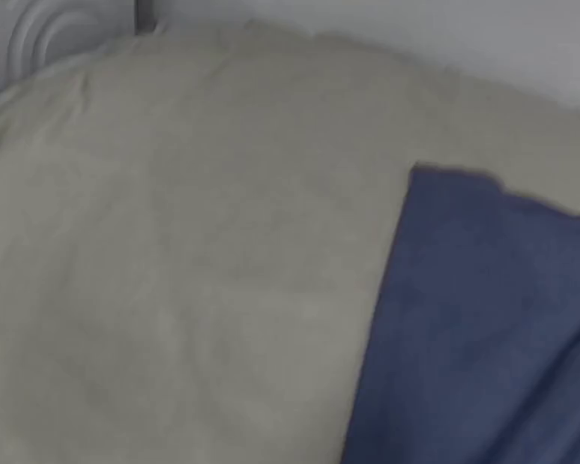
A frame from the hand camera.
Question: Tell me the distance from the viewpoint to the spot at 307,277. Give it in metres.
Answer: 0.295 metres.

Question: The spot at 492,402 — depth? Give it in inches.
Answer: 8.3 inches.

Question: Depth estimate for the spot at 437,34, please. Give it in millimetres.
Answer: 1012 millimetres.

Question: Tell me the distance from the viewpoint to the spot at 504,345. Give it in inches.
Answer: 9.7 inches.

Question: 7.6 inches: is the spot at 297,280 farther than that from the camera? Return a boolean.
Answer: True

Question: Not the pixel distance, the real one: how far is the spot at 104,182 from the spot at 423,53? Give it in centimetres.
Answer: 92.7 centimetres.

